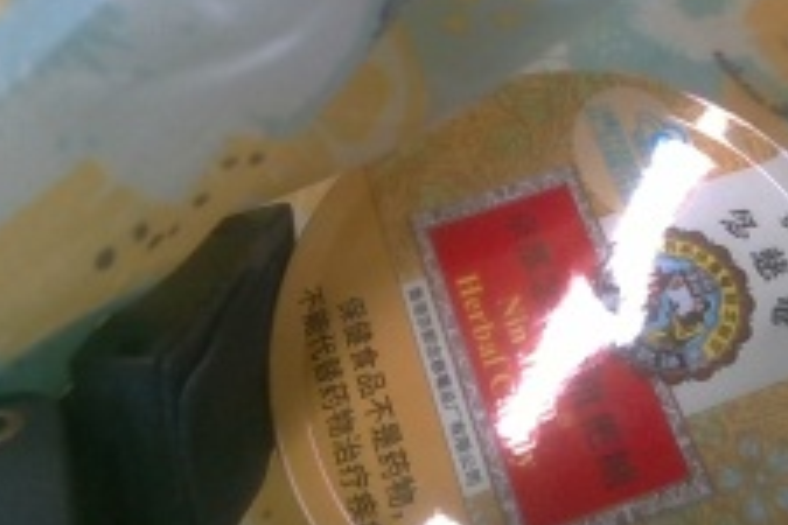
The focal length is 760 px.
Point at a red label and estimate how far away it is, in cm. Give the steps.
Position in the image: (600, 456)
Edges: (507, 203), (609, 508)
Span in pixels = sqrt((609 - 507)^2 + (508 - 203)^2) = 322 px
Real span: about 3.1 cm
Distance = focal length * real span / span in pixels = 760 * 3.1 / 322 = 7.3 cm
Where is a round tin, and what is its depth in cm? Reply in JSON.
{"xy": [583, 365], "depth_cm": 7.4}
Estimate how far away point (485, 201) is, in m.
0.08
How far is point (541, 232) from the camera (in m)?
0.08
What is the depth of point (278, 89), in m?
0.07
